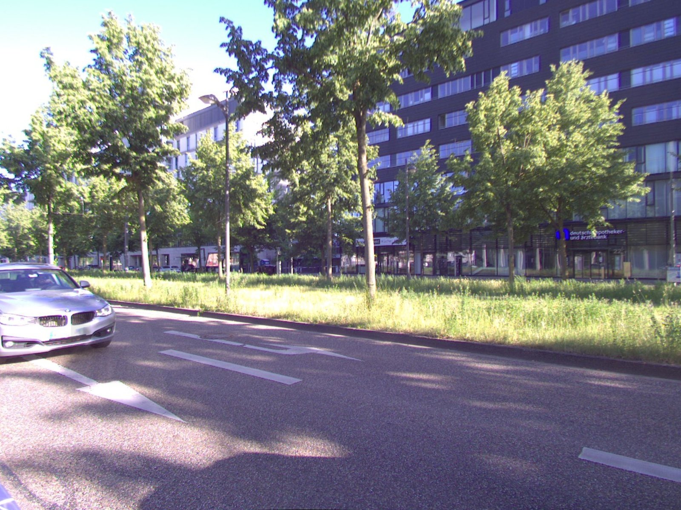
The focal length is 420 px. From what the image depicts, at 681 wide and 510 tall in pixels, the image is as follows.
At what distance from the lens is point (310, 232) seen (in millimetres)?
40096

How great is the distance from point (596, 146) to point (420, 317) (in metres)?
23.4

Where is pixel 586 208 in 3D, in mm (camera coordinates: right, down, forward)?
(14276, -2642, 26007)

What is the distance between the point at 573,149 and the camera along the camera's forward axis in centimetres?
2453

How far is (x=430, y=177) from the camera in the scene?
3280 cm

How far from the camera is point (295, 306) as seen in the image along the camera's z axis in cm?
1009

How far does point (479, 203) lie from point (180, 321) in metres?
14.7

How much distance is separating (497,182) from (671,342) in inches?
553

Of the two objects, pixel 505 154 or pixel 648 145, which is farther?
pixel 648 145

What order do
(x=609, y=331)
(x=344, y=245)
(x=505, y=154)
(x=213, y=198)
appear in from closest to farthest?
(x=609, y=331)
(x=505, y=154)
(x=213, y=198)
(x=344, y=245)

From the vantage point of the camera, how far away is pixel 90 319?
22.3ft

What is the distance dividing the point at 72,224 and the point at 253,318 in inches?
1859

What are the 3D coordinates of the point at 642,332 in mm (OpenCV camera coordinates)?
(4503, 1131, 6762)

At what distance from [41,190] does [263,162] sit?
59.9 ft

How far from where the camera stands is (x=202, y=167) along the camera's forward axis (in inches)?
1150

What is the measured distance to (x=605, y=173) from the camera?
25.4 metres

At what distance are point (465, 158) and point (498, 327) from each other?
490 inches

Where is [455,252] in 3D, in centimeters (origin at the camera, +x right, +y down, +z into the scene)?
(1350, -27, 5165)

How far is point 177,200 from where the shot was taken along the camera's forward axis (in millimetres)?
36727

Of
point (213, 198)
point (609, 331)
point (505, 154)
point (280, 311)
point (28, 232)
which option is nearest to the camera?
point (609, 331)

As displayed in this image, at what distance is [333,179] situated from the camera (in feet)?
76.9

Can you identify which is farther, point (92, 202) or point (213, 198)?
point (92, 202)

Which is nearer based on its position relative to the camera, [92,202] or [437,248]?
[92,202]
